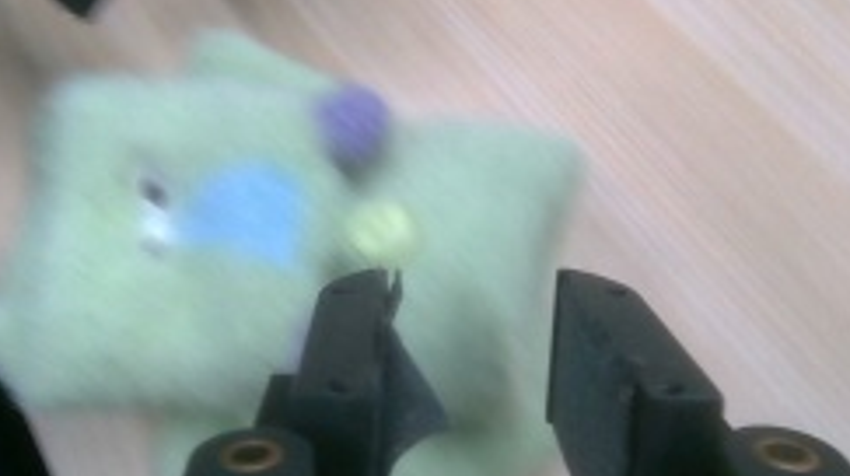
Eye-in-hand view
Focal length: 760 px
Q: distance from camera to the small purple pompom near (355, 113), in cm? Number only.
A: 13.9
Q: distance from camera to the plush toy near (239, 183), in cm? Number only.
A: 13.7
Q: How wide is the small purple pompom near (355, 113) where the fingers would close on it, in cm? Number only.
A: 1.3
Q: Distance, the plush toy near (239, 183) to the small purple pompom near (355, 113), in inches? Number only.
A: 1.0
